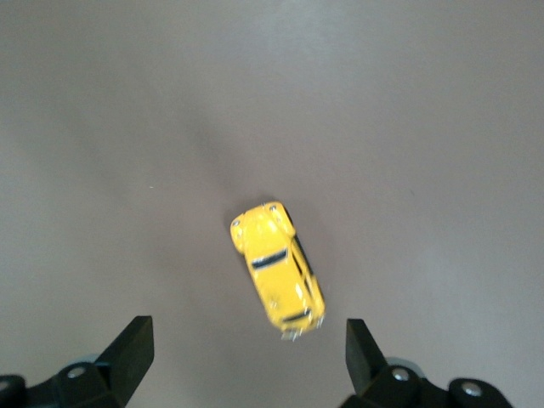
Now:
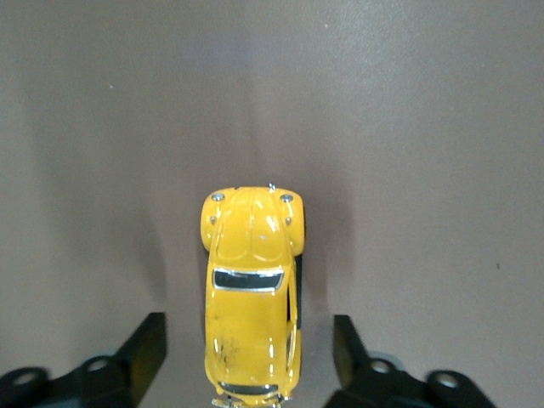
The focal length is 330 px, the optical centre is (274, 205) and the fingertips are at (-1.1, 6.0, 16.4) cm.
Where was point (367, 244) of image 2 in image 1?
[331, 214]
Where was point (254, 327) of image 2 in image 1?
[283, 282]
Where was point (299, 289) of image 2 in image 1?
[304, 254]
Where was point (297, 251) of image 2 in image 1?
[291, 233]
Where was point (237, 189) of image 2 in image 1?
[245, 213]
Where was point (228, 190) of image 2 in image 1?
[240, 216]
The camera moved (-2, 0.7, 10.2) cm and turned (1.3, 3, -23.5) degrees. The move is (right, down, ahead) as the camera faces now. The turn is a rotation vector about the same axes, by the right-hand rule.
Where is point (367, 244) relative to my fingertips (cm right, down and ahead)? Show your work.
Same point in image 1: (331, 214)
Lens distortion: small
Corrected for the turn = (331, 214) rotated by (-1.3, -3, 23.5) degrees = (304, 240)
Parallax in x = 304 - 367 = -63 px
Pixels from centre = 304 - 274 = 30 px
Depth = (focal length * move right - pixels from centre * move ahead) / parallax = (330 * (-2) - 30 * 10.2) / (-63) = (-660 - 306) / (-63) = -966 / (-63) = 15.3 cm
Right of the camera = (x - centre x) * depth / focal length = (367 - 274) * 15.3 / 330 = 4.3 cm
Down from the camera = (y - centre y) * depth / focal length = (244 - 205) * 15.3 / 330 = 1.8 cm
Offset = (right, down, depth) - fingertips = (4.3, 1.8, 15.3) - (-1.1, 6.0, 16.4) = (5.4, -4.2, -1.1) cm
Between the fingers? no
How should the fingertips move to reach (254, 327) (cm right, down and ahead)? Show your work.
Same point in image 1: (283, 282)
Lens distortion: small
Corrected for the turn = (283, 282) rotated by (-1.3, -3, 23.5) degrees = (233, 284)
Parallax in y = 284 - 327 = -43 px
Pixels from centre = 284 - 205 = 79 px
Depth = (focal length * move down - pixels from centre * move ahead) / parallax = (330 * 0.7 - 79 * 10.2) / (-43) = (231 - 805.8) / (-43) = -574.8 / (-43) = 13.4 cm
Right of the camera = (x - centre x) * depth / focal length = (254 - 274) * 13.4 / 330 = -0.8 cm
Down from the camera = (y - centre y) * depth / focal length = (327 - 205) * 13.4 / 330 = 5.0 cm
Offset = (right, down, depth) - fingertips = (-0.8, 5.0, 13.4) - (-1.1, 6.0, 16.4) = (0.3, -1.0, -3.0) cm
Between the fingers? maybe
